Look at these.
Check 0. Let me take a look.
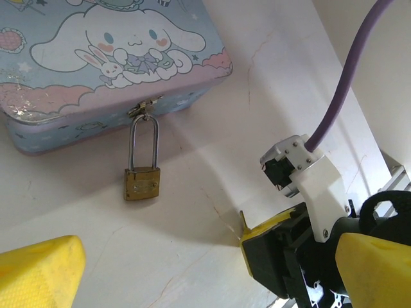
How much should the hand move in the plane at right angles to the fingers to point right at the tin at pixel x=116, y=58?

63 millimetres to the left / 54 millimetres up.

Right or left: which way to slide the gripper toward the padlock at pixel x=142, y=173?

Left.

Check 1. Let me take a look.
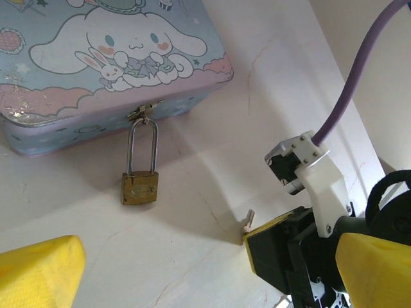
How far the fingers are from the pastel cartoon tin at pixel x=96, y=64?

131 millimetres.

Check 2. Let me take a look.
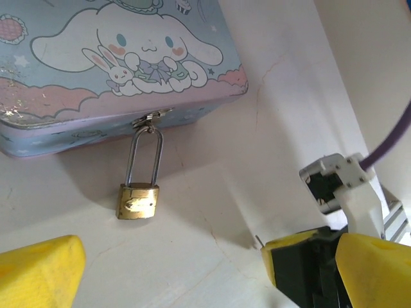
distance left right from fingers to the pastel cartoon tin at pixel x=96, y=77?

62 millimetres to the left.

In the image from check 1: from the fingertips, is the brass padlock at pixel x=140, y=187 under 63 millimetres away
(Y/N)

N.

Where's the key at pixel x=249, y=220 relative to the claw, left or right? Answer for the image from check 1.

Right.

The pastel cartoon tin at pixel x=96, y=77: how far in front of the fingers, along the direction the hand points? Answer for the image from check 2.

72 millimetres.

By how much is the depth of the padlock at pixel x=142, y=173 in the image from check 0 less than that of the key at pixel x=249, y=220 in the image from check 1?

75 millimetres.

